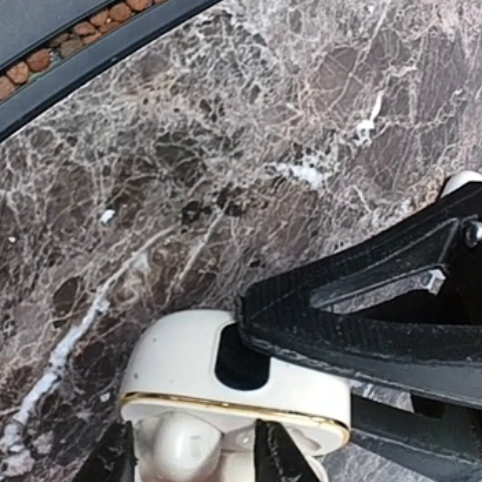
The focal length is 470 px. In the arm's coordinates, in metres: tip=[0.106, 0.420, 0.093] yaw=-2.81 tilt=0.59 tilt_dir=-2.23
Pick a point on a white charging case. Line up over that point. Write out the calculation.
White charging case: at (193, 420)
Spot straight below the gripper: (194, 444)
Error right in the image ~ 0.000 m
Error up in the image ~ 0.005 m
Image right, in the arm's axes = (cos(yaw), sin(yaw)) = (cos(-2.81), sin(-2.81)) = (-0.946, -0.326)
Image up, in the arm's axes = (-sin(yaw), cos(yaw)) = (0.326, -0.946)
Move = error right * image right + error up * image up = 0.000 * (-0.946, -0.326) + 0.005 * (0.326, -0.946) = (0.002, -0.005) m
Goal = tip + move = (0.106, 0.420) + (0.002, -0.005) = (0.108, 0.415) m
Distance to move = sqrt(0.002**2 + (-0.005)**2) = 0.005 m
Already lined up (within 0.02 m)? 0.005 < 0.02, so yes
